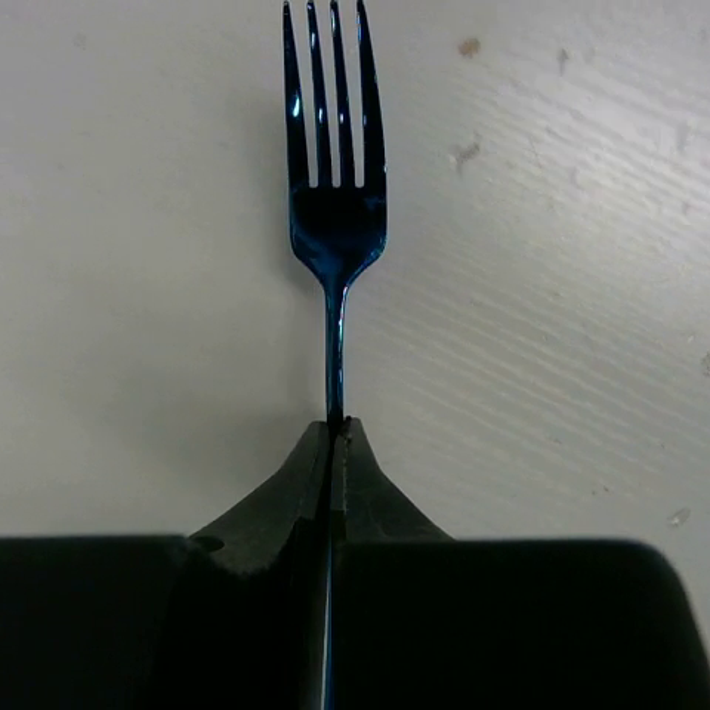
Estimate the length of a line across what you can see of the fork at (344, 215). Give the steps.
Actual size ≈ 2.3 cm
Endpoints: (290, 217), (386, 214)
Size in the image = sqrt((386 - 290)^2 + (217 - 214)^2) = 96 px
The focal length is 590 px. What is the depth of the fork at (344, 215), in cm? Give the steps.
Distance from the camera = focal length * actual size / size in the image = 590 * 2.3 / 96 = 14.1 cm
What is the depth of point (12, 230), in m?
0.179
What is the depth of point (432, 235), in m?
0.168
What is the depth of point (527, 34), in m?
0.158
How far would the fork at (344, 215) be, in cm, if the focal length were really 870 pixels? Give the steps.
Distance from the camera = focal length * actual size / size in the image = 870 * 2.3 / 96 = 20.8 cm
